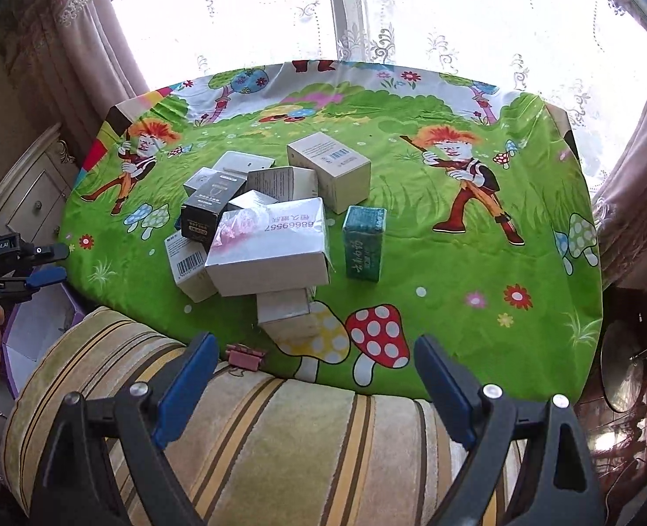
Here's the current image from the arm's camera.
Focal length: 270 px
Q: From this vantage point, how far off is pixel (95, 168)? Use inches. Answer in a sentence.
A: The distance from the camera to pixel (95, 168) is 14.4 inches.
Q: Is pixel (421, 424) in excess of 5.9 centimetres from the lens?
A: Yes
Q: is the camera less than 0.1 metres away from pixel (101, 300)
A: No
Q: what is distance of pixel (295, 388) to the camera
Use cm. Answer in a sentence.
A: The camera sees pixel (295, 388) at a depth of 17.8 centimetres.
